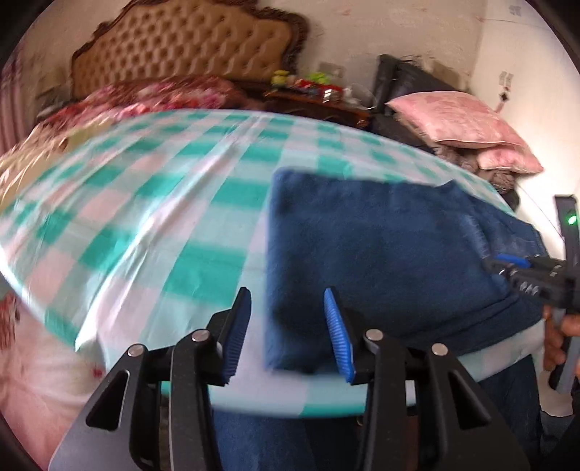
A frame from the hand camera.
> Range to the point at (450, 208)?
About 27.7 cm.
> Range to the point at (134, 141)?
About 33.8 cm.
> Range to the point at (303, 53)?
About 110.4 cm.
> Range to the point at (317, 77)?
About 116.0 cm.
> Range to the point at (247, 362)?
About 12.3 cm.
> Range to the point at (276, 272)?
About 15.8 cm.
